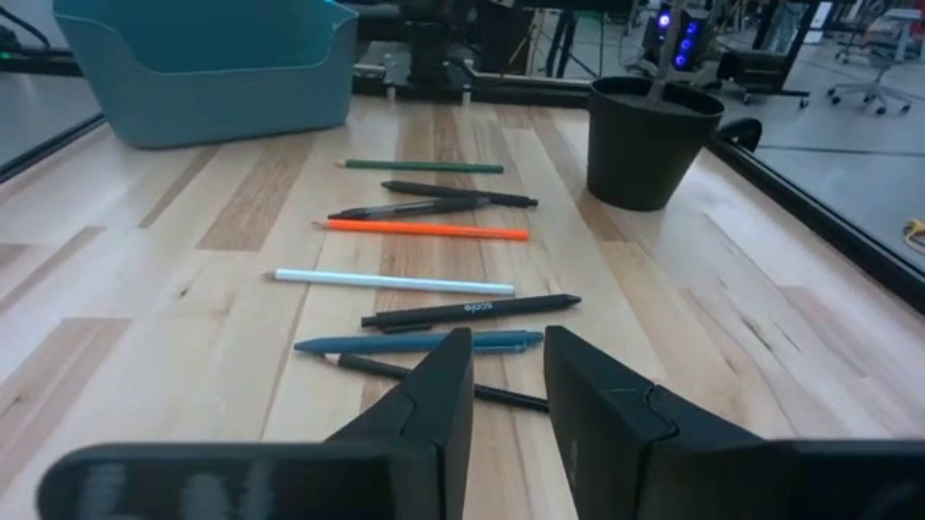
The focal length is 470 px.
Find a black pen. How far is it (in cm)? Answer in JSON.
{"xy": [415, 318], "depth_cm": 29.1}
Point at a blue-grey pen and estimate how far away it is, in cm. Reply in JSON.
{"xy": [499, 341], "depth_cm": 28.1}
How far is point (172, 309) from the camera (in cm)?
28.6
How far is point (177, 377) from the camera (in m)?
0.246
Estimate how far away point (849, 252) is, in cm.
41.1
